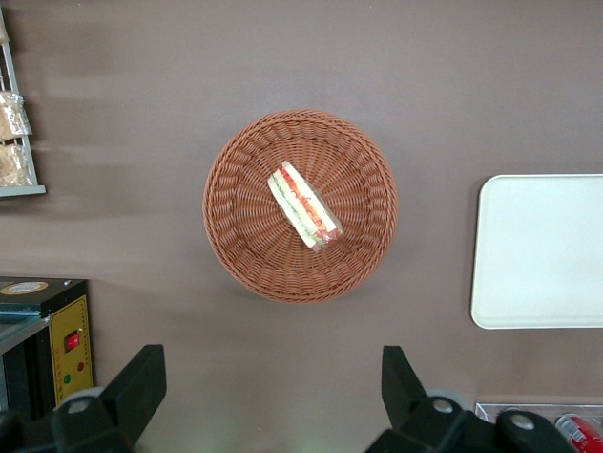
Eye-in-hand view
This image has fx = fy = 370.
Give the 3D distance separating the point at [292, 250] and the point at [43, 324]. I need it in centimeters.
approx. 37.8 centimeters

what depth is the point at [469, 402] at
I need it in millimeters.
approx. 666 millimeters

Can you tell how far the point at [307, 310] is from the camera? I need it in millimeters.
approx. 642 millimeters

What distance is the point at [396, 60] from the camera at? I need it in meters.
approx. 0.575 meters

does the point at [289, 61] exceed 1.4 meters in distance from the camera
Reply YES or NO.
NO

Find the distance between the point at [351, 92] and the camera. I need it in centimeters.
approx. 58.3 centimeters

